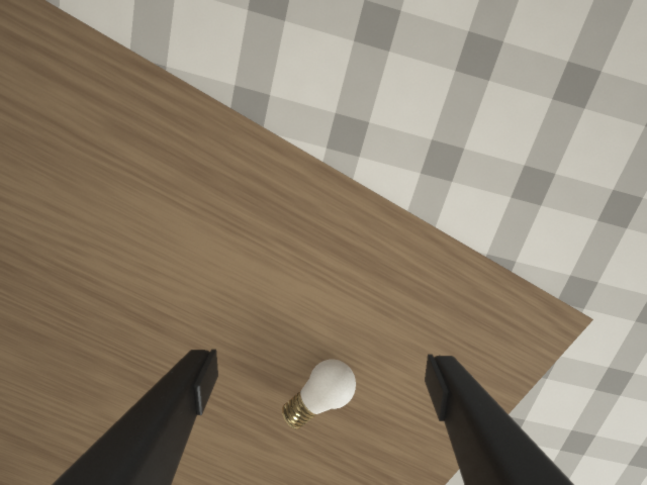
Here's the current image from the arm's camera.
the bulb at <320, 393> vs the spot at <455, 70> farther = bulb at <320, 393>
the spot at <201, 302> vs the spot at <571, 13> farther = spot at <201, 302>
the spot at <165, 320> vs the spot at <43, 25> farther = spot at <165, 320>
